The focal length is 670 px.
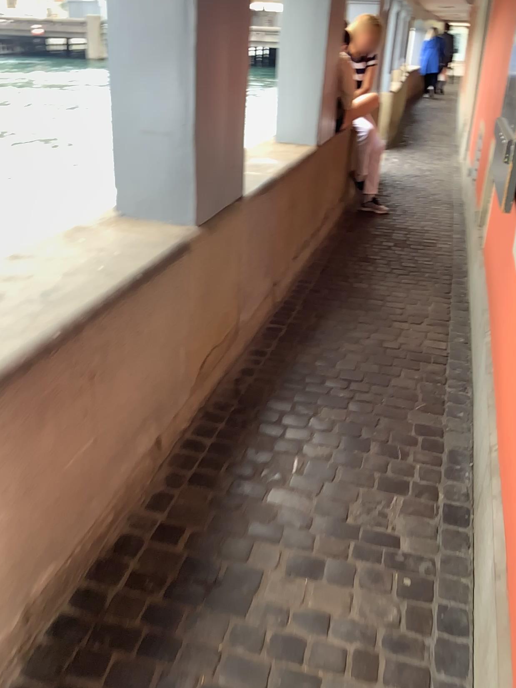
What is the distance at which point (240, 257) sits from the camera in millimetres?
2814

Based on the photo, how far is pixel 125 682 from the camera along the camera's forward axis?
4.85ft

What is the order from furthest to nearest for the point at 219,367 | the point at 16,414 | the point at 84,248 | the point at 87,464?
the point at 219,367 → the point at 84,248 → the point at 87,464 → the point at 16,414

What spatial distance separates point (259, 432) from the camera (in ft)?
7.97

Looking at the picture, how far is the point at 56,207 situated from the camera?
2149 mm

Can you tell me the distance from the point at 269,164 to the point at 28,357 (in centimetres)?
237

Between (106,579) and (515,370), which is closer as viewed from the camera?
(106,579)

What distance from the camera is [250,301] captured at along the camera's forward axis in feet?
10.1

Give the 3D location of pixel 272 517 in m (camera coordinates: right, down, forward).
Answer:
(0.04, 0.51, 2.00)

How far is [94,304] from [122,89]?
0.92 meters

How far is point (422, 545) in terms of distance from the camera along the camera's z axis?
1.92 meters

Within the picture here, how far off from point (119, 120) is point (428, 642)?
180 cm

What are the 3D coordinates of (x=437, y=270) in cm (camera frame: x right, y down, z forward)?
(113, -46, 419)

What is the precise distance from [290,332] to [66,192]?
1.43 metres

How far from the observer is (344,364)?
9.75 feet

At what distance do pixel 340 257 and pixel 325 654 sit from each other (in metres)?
3.12

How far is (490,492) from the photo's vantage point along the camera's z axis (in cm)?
171

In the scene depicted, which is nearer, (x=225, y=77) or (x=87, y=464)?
(x=87, y=464)

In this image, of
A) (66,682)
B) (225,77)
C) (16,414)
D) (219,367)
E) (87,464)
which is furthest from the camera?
(219,367)

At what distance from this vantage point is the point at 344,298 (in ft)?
12.2

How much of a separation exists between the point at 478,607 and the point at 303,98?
129 inches

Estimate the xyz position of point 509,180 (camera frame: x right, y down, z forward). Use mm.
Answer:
(818, -534, 2152)

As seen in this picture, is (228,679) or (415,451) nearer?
(228,679)
